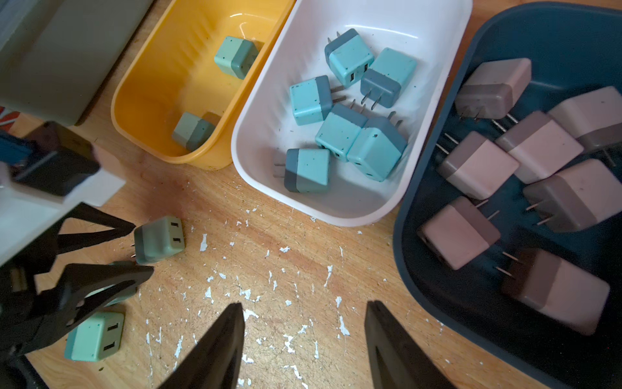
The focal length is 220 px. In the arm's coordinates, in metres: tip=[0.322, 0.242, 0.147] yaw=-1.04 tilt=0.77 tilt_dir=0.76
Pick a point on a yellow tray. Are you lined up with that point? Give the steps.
Yellow tray: at (151, 111)
Where the gripper would land, going straight down: (334, 282)
Offset right in the image ≈ -0.238 m
Offset up in the image ≈ 0.199 m
Image right, in the arm's axes = (cos(yaw), sin(yaw)) = (cos(-1.04), sin(-1.04)) = (0.506, -0.862)
Image up, in the arm's axes = (-sin(yaw), cos(yaw)) = (0.862, 0.506)
Move = offset right × image right + offset up × image up = -0.238 × (0.506, -0.862) + 0.199 × (0.862, 0.506) = (0.051, 0.306) m
Goal = tip + move = (0.322, 0.242) + (0.051, 0.306) = (0.373, 0.548) m
Distance to move = √(0.051² + 0.306²) = 0.310 m
Lined up (within 0.02 m)? 0.310 ≥ 0.02, so no
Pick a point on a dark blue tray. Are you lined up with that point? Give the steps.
Dark blue tray: at (420, 296)
Where the gripper would land, going straight down: (334, 282)
Offset right in the image ≈ 0.064 m
Offset up in the image ≈ 0.000 m
Image right, in the arm's axes = (cos(yaw), sin(yaw)) = (cos(-1.04), sin(-1.04)) = (0.506, -0.862)
Image up, in the arm's axes = (-sin(yaw), cos(yaw)) = (0.862, 0.506)
Move = offset right × image right + offset up × image up = 0.064 × (0.506, -0.862) + 0.000 × (0.862, 0.506) = (0.032, -0.055) m
Goal = tip + move = (0.322, 0.242) + (0.032, -0.055) = (0.354, 0.187) m
Distance to move = √(0.032² + (-0.055)²) = 0.064 m
Lined up (within 0.02 m)? 0.064 ≥ 0.02, so no
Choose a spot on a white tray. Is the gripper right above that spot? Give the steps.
White tray: at (269, 134)
Where the gripper would land, going straight down: (334, 282)
Offset right in the image ≈ -0.071 m
Offset up in the image ≈ 0.154 m
Image right, in the arm's axes = (cos(yaw), sin(yaw)) = (cos(-1.04), sin(-1.04)) = (0.506, -0.862)
Image up, in the arm's axes = (-sin(yaw), cos(yaw)) = (0.862, 0.506)
Move = offset right × image right + offset up × image up = -0.071 × (0.506, -0.862) + 0.154 × (0.862, 0.506) = (0.097, 0.139) m
Goal = tip + move = (0.322, 0.242) + (0.097, 0.139) = (0.419, 0.381) m
Distance to move = √(0.097² + 0.139²) = 0.169 m
Lined up (within 0.02 m)? 0.169 ≥ 0.02, so no
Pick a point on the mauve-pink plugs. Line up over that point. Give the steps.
Mauve-pink plugs: at (477, 165)
Where the gripper would land, going straight down: (334, 282)
Offset right in the image ≈ 0.130 m
Offset up in the image ≈ 0.094 m
Image right, in the arm's axes = (cos(yaw), sin(yaw)) = (cos(-1.04), sin(-1.04)) = (0.506, -0.862)
Image up, in the arm's axes = (-sin(yaw), cos(yaw)) = (0.862, 0.506)
Move = offset right × image right + offset up × image up = 0.130 × (0.506, -0.862) + 0.094 × (0.862, 0.506) = (0.147, -0.064) m
Goal = tip + move = (0.322, 0.242) + (0.147, -0.064) = (0.469, 0.178) m
Distance to move = √(0.147² + (-0.064)²) = 0.160 m
Lined up to begin with (within 0.02 m)? 0.160 ≥ 0.02, so no
